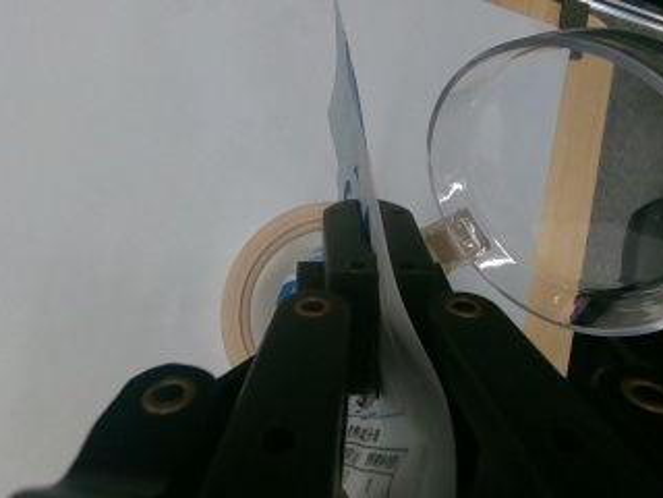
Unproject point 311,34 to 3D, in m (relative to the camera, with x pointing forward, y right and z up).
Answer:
(0.274, -0.012, 0.131)

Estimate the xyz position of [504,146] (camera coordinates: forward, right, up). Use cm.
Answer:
(28.6, 11.0, 6.5)

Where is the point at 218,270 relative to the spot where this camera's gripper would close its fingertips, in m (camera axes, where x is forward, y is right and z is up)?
(0.137, -0.066, -0.016)

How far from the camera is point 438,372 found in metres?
0.07

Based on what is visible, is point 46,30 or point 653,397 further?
point 46,30

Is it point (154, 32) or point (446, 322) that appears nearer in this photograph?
point (446, 322)

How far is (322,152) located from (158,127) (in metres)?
0.09

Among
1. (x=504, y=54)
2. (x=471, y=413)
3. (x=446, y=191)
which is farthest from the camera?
(x=446, y=191)

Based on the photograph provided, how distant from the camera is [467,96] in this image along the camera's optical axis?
0.399ft

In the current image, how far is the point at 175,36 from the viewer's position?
0.859ft

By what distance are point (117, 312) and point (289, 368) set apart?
201 mm

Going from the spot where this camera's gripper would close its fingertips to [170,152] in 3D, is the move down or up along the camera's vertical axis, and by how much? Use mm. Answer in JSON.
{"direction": "up", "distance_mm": 49}

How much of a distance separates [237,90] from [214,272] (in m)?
0.11

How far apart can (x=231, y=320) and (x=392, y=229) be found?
0.07m

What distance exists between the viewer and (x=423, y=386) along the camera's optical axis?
0.243 ft

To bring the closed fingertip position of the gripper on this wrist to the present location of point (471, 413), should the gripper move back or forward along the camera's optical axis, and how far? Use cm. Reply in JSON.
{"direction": "back", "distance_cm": 4.6}

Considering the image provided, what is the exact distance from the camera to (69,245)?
236 mm

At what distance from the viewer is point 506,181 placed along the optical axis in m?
0.28

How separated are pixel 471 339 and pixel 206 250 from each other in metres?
0.20

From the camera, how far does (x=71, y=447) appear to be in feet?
0.73

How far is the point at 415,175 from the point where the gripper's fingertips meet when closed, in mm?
174

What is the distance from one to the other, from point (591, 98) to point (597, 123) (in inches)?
0.73

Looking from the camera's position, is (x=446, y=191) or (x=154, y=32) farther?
(x=154, y=32)

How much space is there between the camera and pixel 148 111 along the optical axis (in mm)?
253

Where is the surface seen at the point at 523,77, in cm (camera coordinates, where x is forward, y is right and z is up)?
(29.4, 12.6, 11.3)

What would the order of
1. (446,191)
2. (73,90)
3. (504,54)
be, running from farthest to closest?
(73,90) → (446,191) → (504,54)

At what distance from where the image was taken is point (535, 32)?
0.981ft
